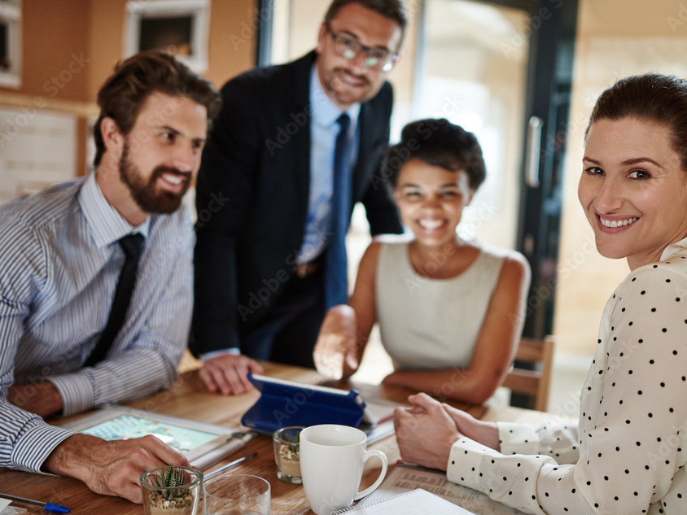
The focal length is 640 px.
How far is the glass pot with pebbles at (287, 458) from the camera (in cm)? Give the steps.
Edge pixels: (289, 426), (286, 481)
True size ≈ 9.2 cm
Size in pixels = √((289 - 286)² + (481 - 426)²) = 55 px
Depth = focal length · true size / size in pixels = 640 · 9.2 / 55 = 107.1 cm
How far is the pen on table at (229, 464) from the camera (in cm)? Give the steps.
Edge pixels: (203, 478), (256, 453)
True size ≈ 10.4 cm
Size in pixels = √((256 - 203)² + (478 - 453)²) = 59 px
Depth = focal length · true size / size in pixels = 640 · 10.4 / 59 = 112.8 cm
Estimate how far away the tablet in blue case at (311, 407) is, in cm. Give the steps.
Edge pixels: (253, 405), (360, 422)
True size ≈ 21.7 cm
Size in pixels = √((360 - 253)² + (422 - 405)²) = 108 px
Depth = focal length · true size / size in pixels = 640 · 21.7 / 108 = 128.6 cm
